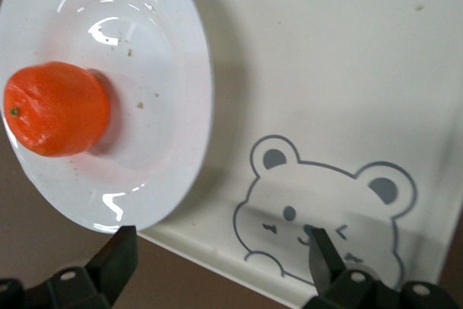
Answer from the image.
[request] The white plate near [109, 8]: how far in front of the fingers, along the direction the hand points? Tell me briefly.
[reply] Around 3.2 inches forward.
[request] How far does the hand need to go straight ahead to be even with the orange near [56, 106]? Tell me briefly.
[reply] Approx. 1.9 inches.
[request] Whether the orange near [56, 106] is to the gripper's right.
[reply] nope
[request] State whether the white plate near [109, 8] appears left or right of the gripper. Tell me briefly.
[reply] Left, judging by the image.
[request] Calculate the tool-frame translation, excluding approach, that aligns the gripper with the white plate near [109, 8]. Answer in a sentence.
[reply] It's 3.7 inches left and 5.7 inches up in the gripper's frame.
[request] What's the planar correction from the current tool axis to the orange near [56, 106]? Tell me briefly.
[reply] Move the gripper 4.7 inches left and 2.7 inches up.
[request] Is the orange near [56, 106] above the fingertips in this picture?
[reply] Yep.
